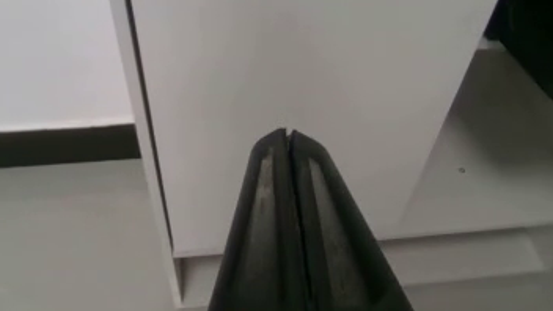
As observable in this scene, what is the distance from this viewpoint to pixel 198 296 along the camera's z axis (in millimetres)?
564

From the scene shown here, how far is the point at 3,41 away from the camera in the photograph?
1.741ft

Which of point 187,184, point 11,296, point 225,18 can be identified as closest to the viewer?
point 225,18

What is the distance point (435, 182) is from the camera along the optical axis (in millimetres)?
557

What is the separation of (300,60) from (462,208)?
1.001ft

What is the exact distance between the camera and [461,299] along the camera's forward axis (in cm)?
62.7

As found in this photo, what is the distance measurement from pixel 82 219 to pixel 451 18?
490 mm

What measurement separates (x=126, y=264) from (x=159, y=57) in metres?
0.366

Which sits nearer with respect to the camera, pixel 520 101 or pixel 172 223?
pixel 172 223

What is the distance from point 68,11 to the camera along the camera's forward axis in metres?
0.518

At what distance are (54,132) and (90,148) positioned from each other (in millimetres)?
49

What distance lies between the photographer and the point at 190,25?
291 mm

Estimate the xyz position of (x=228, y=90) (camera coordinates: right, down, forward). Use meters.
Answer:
(-0.031, -0.042, 0.332)

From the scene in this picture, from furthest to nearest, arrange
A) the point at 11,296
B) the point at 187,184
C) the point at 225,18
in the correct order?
the point at 11,296 > the point at 187,184 > the point at 225,18

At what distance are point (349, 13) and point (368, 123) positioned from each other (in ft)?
0.328

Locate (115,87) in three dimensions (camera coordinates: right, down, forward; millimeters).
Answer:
(-189, -80, 594)

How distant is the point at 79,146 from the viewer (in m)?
0.642

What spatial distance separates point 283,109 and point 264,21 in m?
0.073

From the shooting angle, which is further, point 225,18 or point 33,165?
point 33,165

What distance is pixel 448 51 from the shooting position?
1.115ft

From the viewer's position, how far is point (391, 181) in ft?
1.452

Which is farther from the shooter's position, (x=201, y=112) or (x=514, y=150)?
(x=514, y=150)

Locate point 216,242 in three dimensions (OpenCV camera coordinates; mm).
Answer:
(-56, 80, 465)
